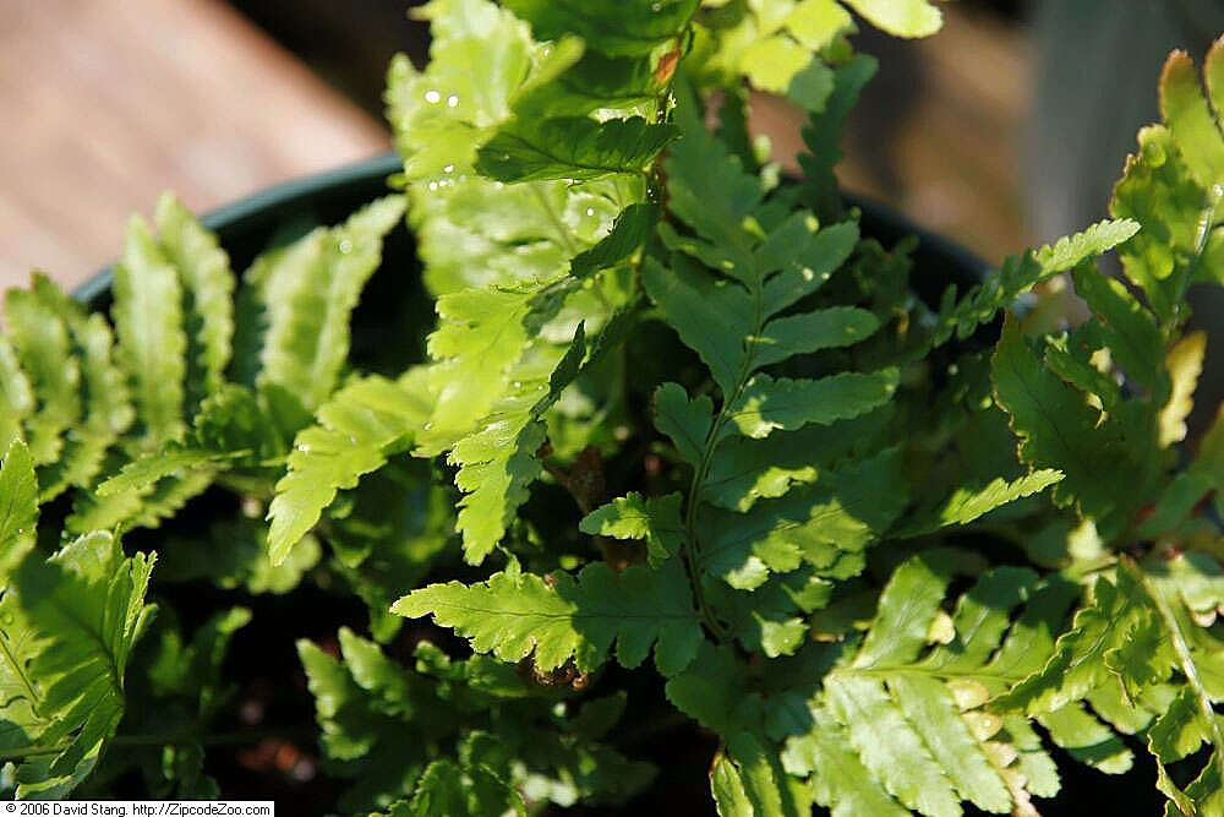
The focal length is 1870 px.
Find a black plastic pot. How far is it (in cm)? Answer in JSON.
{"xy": [369, 183], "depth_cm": 35.9}
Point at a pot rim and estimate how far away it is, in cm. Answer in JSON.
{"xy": [395, 165], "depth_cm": 35.7}
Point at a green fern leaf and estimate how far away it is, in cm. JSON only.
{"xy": [570, 616], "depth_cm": 29.2}
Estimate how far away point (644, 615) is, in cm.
30.0
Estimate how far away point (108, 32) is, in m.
0.460
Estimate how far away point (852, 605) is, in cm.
32.0
